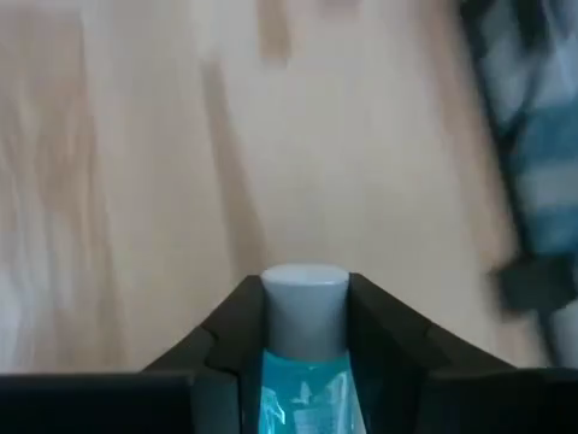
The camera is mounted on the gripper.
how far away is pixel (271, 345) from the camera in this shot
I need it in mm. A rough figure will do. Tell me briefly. Somewhere near 93 mm.
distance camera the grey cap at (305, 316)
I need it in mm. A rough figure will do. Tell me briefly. I'd say 91 mm.
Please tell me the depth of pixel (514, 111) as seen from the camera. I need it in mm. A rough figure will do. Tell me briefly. It's roughly 211 mm from the lens.
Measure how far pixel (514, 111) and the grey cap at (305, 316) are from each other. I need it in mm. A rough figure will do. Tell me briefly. roughly 184 mm
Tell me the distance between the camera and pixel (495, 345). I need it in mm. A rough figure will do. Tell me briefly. 184 mm.
